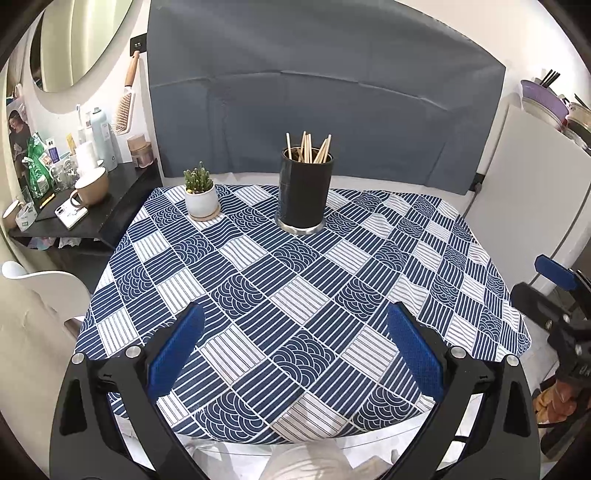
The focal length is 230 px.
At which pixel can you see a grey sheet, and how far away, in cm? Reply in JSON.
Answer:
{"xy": [325, 103], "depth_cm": 53.7}

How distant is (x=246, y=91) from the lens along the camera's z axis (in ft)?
1.64

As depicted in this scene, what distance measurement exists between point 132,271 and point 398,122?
79.7 cm

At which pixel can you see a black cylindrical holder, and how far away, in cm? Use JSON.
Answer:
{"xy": [304, 192], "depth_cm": 43.7}

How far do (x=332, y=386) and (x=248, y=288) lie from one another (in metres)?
0.21

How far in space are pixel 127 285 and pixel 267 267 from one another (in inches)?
11.16

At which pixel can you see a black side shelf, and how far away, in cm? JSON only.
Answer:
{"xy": [103, 218], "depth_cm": 38.7}

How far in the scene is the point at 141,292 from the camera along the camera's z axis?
342mm

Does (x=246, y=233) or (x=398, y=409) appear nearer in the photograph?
(x=398, y=409)

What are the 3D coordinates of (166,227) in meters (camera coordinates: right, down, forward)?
(-0.302, -0.032, 0.476)

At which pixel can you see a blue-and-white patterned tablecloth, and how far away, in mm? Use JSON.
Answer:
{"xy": [296, 281], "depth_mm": 404}

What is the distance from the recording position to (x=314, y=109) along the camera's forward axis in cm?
54.9

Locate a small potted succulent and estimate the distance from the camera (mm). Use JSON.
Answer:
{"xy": [201, 194], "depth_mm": 454}

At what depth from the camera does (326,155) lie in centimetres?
45.0

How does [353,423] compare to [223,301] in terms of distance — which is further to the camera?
[223,301]

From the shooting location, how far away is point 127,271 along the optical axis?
0.37 metres

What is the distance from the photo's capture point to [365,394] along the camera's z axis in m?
0.26

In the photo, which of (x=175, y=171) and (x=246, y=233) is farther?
(x=175, y=171)

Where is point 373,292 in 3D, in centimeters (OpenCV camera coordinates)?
(14.6, 9.6, 39.7)

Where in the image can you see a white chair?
(41, 292)

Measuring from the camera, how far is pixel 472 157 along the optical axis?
64.5 centimetres

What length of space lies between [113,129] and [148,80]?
17.7 centimetres

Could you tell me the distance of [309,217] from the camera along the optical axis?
0.48 metres
